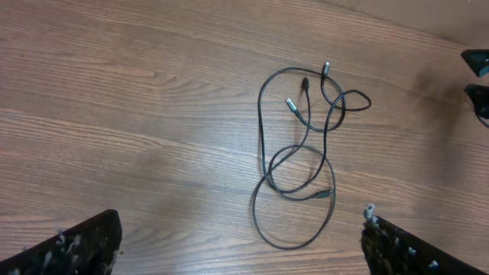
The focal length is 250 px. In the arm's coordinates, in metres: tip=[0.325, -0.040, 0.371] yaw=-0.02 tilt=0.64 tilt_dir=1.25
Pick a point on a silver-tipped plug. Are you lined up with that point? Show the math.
Silver-tipped plug: pixel (291, 104)
Where the gripper would land if lowered vertically: (199, 185)
Error right in the picture ≈ 0.182 m
Error up in the picture ≈ 0.168 m
Picture right, in the arm's axes = (cos(yaw), sin(yaw)) = (cos(-0.02), sin(-0.02)) = (1.000, -0.020)
Picture up, in the arm's axes = (-sin(yaw), cos(yaw)) = (0.020, 1.000)
Move = error right × picture right + error up × picture up = 0.182 × (1.000, -0.020) + 0.168 × (0.020, 1.000) = (0.185, 0.164) m
New position = tip + move = (0.325, -0.040) + (0.185, 0.164) = (0.510, 0.124) m
Length of the move = √(0.185² + 0.164²) = 0.247 m
Lined up (within 0.02 m)? 0.247 ≥ 0.02, so no
